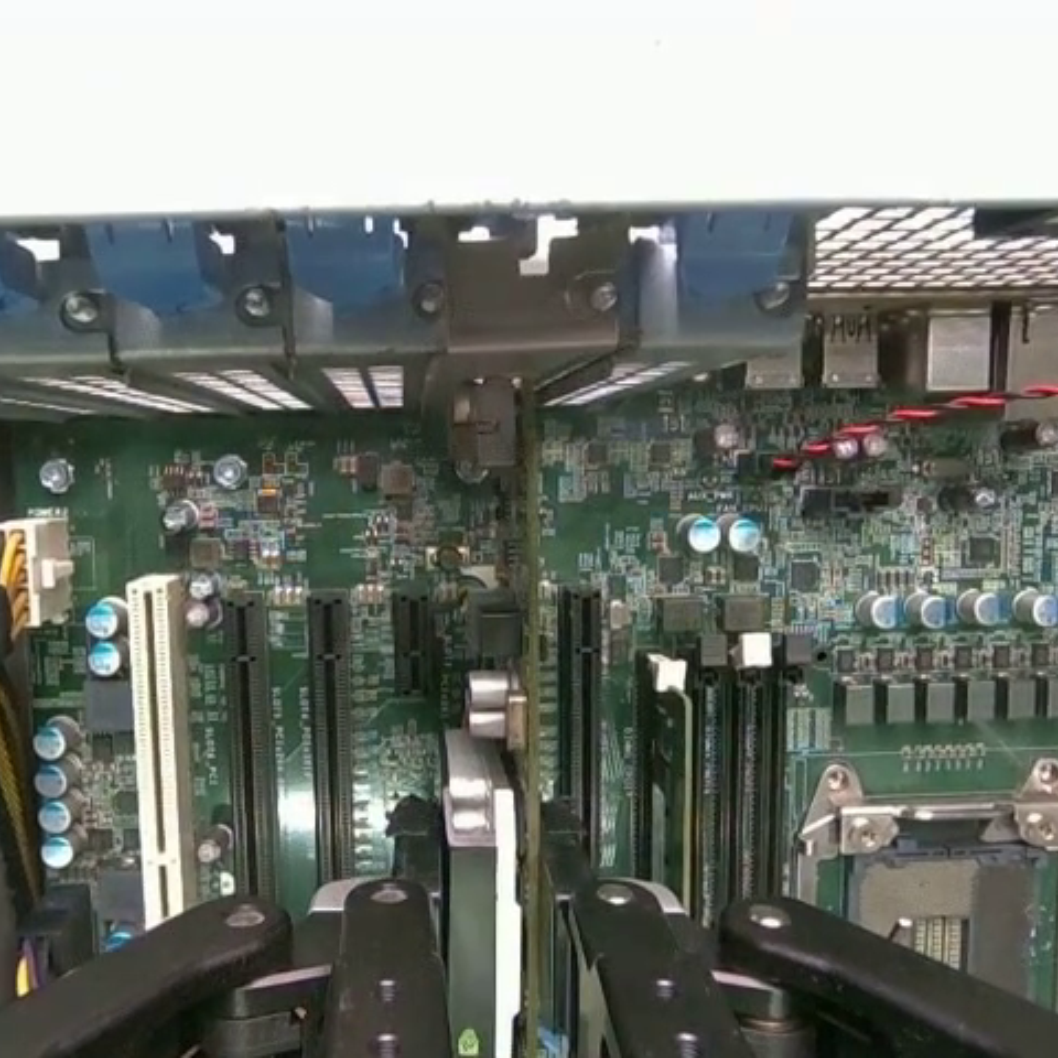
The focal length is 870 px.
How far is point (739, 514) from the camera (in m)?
0.22
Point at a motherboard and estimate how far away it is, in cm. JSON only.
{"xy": [891, 618], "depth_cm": 21.1}
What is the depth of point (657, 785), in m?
0.21
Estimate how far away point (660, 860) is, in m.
0.22
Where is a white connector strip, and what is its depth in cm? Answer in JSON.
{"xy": [153, 596], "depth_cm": 20.2}
